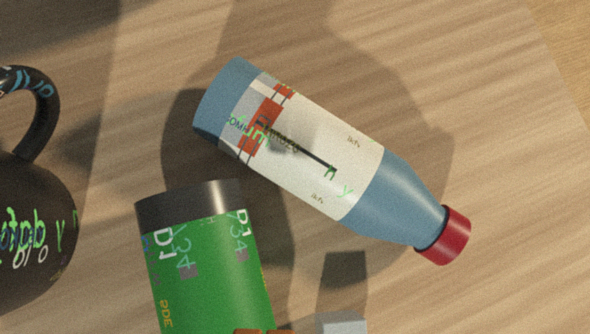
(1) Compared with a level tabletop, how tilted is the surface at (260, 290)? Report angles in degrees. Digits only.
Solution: 63
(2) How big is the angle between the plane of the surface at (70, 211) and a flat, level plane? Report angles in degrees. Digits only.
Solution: 87
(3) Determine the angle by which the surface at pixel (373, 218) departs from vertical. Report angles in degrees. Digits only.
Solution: 48
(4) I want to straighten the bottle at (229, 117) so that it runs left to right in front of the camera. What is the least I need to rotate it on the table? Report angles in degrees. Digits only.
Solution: 31
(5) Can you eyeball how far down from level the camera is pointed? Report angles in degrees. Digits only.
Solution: 79
